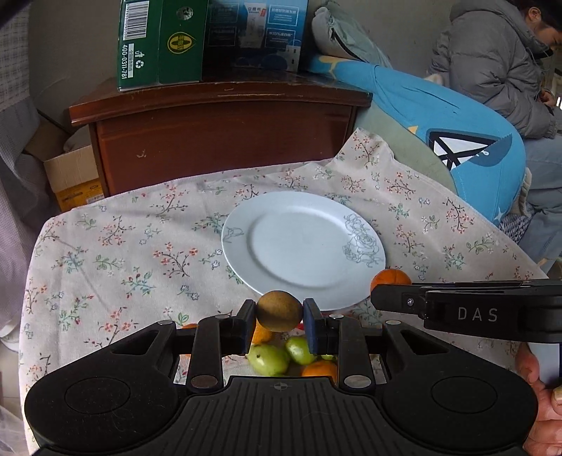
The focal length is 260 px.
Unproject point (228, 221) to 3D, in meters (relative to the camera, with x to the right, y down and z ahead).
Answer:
(-0.066, -0.026, 0.321)

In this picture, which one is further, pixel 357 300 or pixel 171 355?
pixel 357 300

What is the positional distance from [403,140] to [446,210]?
0.138 metres

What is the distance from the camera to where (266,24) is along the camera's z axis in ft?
1.399

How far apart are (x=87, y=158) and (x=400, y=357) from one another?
540mm

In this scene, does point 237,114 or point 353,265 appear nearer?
point 353,265

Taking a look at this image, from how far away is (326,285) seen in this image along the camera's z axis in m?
0.282

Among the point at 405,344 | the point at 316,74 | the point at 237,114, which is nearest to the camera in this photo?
the point at 405,344

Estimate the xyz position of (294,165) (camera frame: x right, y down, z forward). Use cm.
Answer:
(2.4, -14.0, 46.4)

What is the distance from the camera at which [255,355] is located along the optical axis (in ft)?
0.642

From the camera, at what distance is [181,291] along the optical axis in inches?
9.96

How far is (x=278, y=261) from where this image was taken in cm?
30.0

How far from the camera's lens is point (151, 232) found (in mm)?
309

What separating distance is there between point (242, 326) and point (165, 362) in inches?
1.67

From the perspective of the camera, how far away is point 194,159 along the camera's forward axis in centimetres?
37.3

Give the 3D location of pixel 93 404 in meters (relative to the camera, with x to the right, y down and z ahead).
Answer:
(-0.046, 0.039, 0.042)

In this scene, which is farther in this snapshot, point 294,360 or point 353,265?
point 353,265

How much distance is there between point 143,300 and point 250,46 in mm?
552

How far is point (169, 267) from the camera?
0.900 ft

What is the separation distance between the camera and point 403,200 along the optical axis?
0.412 metres

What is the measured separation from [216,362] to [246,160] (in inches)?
15.36

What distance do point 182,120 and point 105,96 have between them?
0.388ft

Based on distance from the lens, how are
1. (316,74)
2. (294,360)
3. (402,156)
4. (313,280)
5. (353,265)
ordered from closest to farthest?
(294,360) → (313,280) → (353,265) → (402,156) → (316,74)
